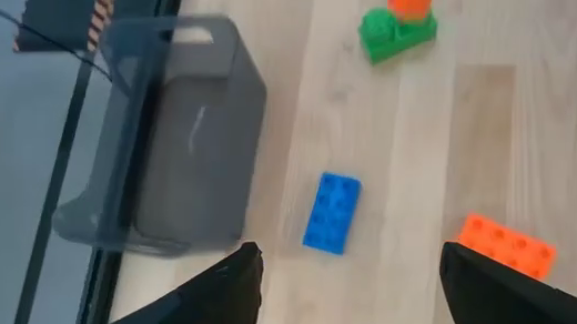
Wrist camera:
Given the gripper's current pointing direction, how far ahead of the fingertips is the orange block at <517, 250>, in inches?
5.2
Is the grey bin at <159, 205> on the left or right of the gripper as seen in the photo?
left
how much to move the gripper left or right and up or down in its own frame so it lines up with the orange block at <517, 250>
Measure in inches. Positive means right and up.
[5.1, -2.5]
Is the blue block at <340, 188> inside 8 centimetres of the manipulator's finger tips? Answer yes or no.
no
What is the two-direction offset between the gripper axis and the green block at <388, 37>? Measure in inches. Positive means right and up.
[1.9, 3.3]
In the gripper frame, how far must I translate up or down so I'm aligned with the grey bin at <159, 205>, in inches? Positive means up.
-2.6
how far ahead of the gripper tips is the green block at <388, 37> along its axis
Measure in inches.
9.4
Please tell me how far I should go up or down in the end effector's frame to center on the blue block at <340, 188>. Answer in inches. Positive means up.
-1.3
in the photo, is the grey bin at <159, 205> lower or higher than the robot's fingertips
higher
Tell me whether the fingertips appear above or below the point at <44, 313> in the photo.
above
